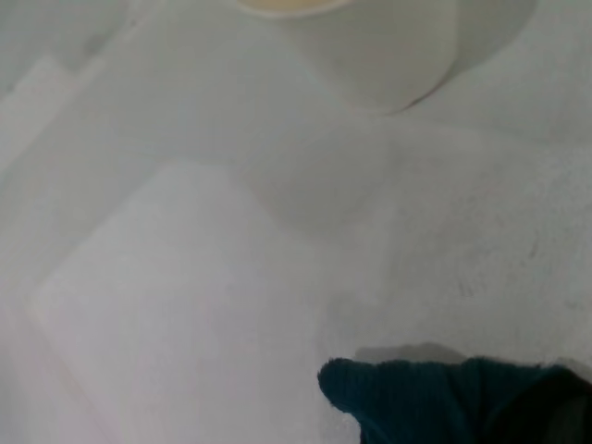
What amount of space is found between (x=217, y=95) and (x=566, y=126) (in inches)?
5.98

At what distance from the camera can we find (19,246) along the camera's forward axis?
0.30 m

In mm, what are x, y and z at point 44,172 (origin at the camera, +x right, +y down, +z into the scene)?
(-142, -28, 311)

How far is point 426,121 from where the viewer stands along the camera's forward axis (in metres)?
0.22

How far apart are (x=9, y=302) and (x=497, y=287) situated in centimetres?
24.3

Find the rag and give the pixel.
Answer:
[435, 400]

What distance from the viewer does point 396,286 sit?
21.4 centimetres

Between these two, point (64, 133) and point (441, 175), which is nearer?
point (441, 175)

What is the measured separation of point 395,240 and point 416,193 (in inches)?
0.79

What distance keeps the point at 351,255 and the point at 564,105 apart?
95mm

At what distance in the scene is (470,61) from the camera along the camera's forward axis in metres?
0.22

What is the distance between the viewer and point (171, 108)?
0.28 m

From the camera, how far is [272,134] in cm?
24.8

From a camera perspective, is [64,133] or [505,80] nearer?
[505,80]

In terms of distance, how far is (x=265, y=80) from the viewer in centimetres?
26.0

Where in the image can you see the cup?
(370, 47)

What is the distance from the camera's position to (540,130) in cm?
20.7

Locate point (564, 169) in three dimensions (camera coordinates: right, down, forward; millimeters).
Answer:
(93, -19, 201)
